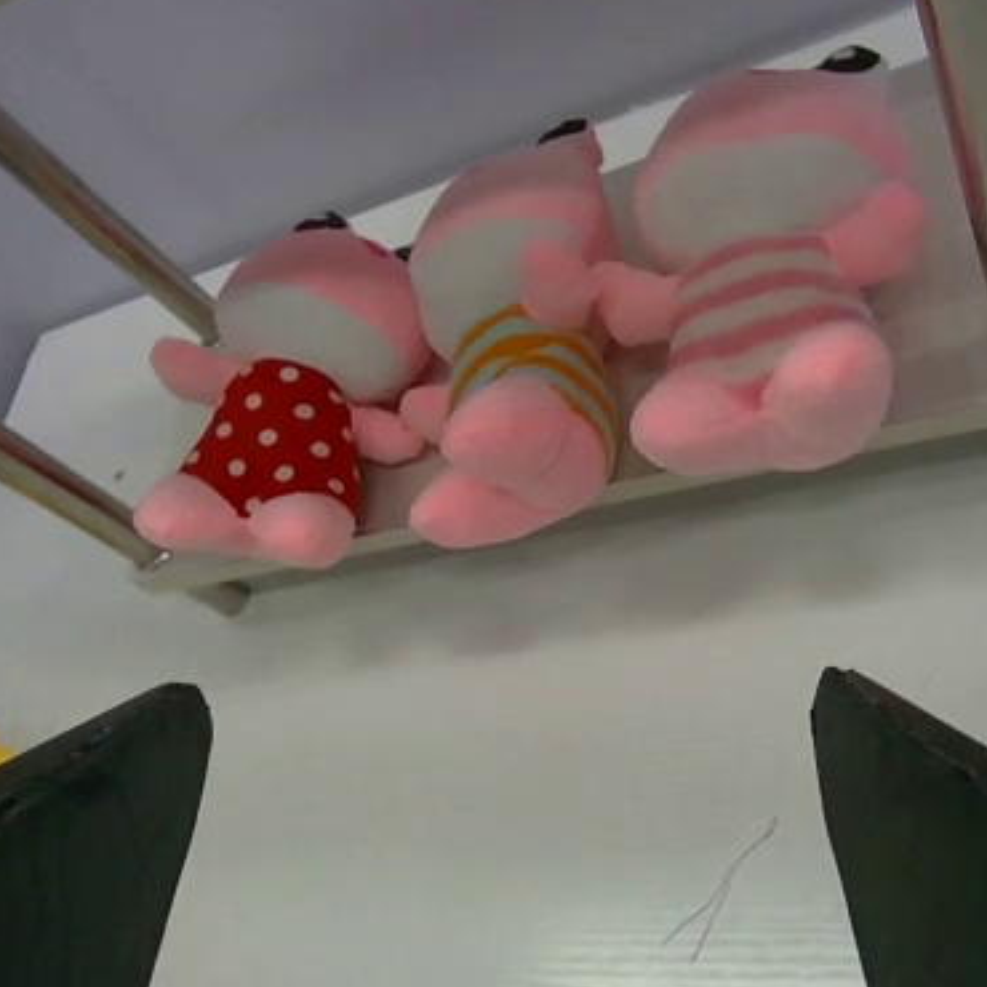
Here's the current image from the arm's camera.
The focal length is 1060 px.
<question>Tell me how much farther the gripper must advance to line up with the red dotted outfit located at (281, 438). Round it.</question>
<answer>About 27 cm along the axis.</answer>
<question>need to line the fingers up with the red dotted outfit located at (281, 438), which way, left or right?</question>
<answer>Looks like left.</answer>
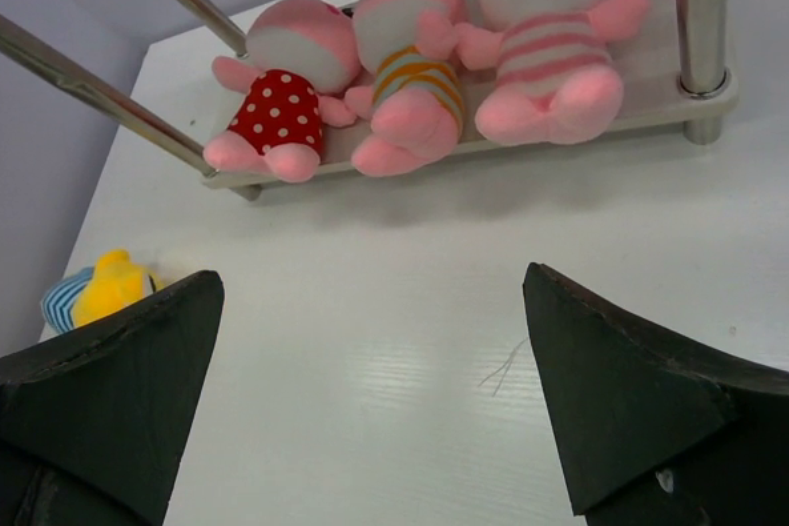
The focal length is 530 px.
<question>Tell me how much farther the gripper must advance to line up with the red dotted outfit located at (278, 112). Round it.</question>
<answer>About 27 cm along the axis.</answer>
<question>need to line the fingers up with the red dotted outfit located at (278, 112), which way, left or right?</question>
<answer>Looks like left.</answer>
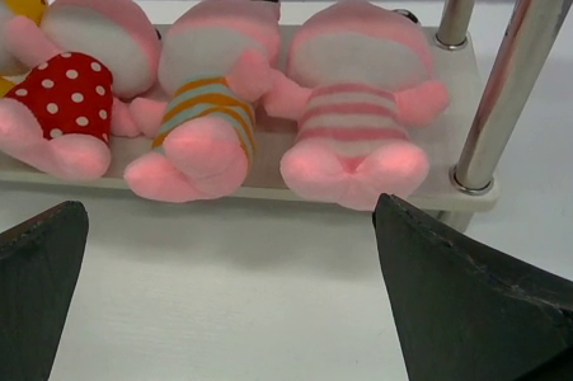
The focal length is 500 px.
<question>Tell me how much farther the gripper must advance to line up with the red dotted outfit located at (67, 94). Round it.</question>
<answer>About 19 cm along the axis.</answer>
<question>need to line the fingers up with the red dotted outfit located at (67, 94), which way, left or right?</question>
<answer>Looks like left.</answer>
